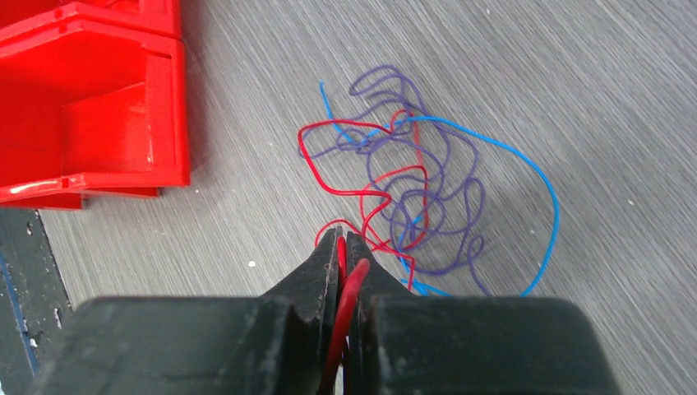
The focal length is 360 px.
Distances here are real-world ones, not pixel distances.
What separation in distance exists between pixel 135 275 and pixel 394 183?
24.4 centimetres

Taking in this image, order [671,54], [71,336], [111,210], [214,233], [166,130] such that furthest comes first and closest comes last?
1. [111,210]
2. [214,233]
3. [166,130]
4. [671,54]
5. [71,336]

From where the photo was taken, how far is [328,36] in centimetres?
27.9

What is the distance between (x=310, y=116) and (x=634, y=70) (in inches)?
8.52

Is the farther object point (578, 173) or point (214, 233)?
point (214, 233)

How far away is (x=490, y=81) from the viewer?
0.242 metres

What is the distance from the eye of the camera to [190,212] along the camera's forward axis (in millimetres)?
303

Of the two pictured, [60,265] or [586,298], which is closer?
[586,298]

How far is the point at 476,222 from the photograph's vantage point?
0.778 ft

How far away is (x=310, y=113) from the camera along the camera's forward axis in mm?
278

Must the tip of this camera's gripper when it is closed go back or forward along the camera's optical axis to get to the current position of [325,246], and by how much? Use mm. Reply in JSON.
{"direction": "back", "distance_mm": 27}

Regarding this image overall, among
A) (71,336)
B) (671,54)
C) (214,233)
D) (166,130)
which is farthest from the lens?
(214,233)

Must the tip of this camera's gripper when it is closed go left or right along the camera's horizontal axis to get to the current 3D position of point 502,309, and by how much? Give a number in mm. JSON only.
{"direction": "right", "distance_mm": 18}

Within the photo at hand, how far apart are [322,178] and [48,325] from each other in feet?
1.012

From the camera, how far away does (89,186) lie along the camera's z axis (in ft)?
0.775

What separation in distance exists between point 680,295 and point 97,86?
46.9cm

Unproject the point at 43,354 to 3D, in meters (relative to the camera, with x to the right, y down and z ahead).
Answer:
(-0.293, 0.149, 0.337)

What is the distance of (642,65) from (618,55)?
0.014 meters

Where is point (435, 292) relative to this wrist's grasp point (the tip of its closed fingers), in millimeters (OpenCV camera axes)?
(60, 47, 92)

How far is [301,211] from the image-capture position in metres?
0.274

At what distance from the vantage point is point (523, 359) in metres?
0.031

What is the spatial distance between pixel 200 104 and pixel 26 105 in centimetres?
16.5

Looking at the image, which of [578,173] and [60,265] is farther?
[60,265]

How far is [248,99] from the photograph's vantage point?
0.295 metres

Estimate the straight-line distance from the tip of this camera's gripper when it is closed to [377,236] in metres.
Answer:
0.109

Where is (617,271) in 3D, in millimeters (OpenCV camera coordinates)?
(161, 44, 212)

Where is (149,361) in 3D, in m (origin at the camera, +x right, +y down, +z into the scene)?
(-0.018, 0.014, 0.031)
